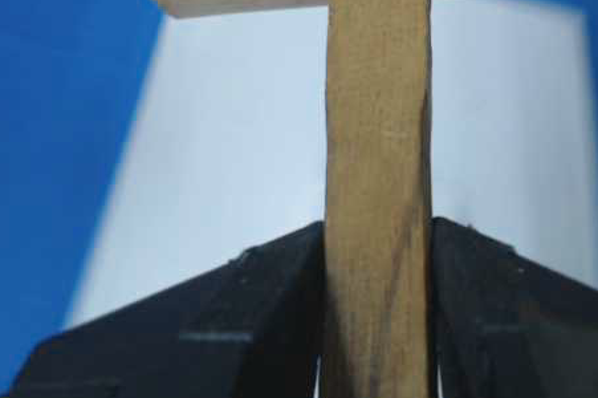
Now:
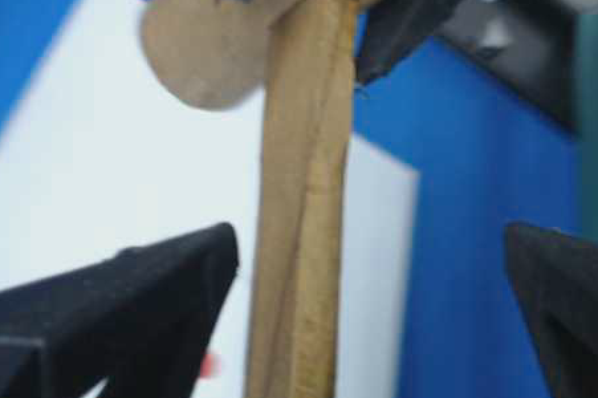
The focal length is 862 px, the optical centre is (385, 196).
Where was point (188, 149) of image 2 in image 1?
[303, 89]
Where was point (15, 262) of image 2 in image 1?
[161, 245]
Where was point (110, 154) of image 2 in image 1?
[226, 117]
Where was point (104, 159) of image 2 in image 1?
[221, 124]
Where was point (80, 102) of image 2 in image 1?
[183, 77]
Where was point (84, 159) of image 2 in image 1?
[201, 130]
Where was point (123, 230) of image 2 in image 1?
[259, 186]
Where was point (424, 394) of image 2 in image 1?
out of view
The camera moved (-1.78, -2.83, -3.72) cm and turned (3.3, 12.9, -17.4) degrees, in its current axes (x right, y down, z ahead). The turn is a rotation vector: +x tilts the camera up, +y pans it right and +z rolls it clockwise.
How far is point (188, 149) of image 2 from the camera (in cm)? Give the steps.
Same point in image 1: (303, 89)
Lens distortion: small
Without the rotation = (303, 89) rotated by (-3.3, -12.9, 17.4) degrees = (134, 85)
Disparity in y = 85 − 149 = -64 px
Pixels from centre = 85 − 196 = -111 px
Depth = (focal length × move down − pixels from centre × move ahead) ÷ disparity = (862 × (-2.83) − (-111) × (-3.72)) ÷ (-64) = (-2439.46 − 412.92) ÷ (-64) = -2852.38 ÷ (-64) = 44.6 cm
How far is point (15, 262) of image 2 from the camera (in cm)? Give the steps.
Same point in image 1: (161, 245)
Lens distortion: small
Without the rotation = (161, 245) rotated by (-3.3, -12.9, 17.4) degrees = (-74, 194)
Disparity in x = -74 − 15 = -89 px
Pixels from centre = -74 − 385 = -459 px
Depth = (focal length × move right − pixels from centre × move ahead) ÷ disparity = (862 × (-1.78) − (-459) × (-3.72)) ÷ (-89) = (-1534.36 − 1707.48) ÷ (-89) = -3241.84 ÷ (-89) = 36.4 cm
